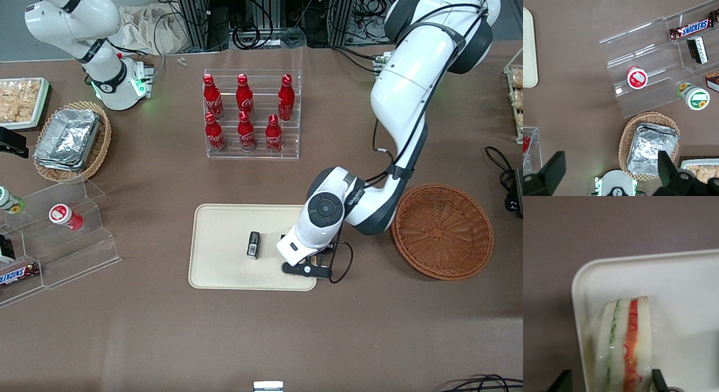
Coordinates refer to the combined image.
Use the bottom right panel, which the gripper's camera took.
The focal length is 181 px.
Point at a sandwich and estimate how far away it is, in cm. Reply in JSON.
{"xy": [622, 352], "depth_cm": 14.0}
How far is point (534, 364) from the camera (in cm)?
21.1
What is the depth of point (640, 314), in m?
0.165
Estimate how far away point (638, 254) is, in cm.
20.3
